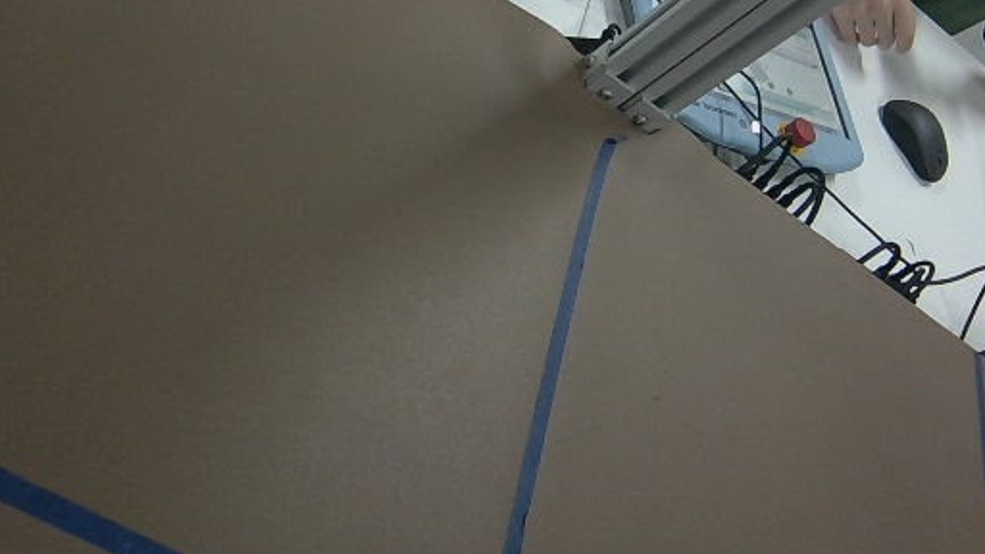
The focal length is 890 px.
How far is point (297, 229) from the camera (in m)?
0.445
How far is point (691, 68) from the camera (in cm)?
58.0
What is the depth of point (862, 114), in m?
1.061
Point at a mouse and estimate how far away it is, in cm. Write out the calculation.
Position in the image: (912, 125)
Edges: (894, 101), (944, 172)
Span in pixels = √((944 − 894)² + (172 − 101)²) = 87 px
Real span ≈ 10.2 cm
Depth = focal length × real span ÷ span in pixels = 890 × 10.2 ÷ 87 = 104.3 cm
